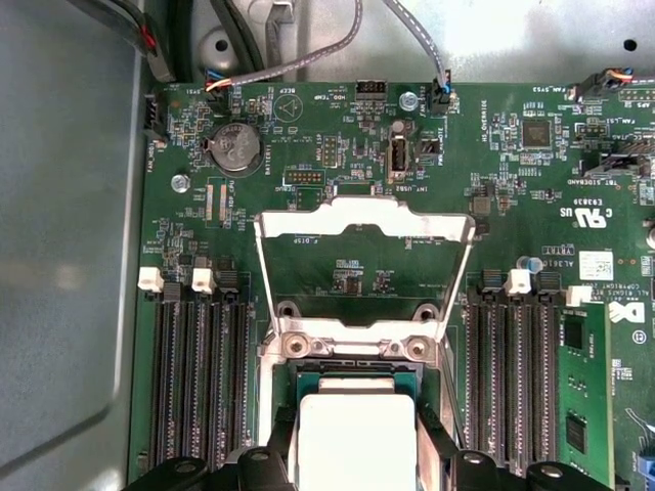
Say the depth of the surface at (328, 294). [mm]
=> 164 millimeters
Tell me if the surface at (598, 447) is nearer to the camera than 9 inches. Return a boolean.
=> true
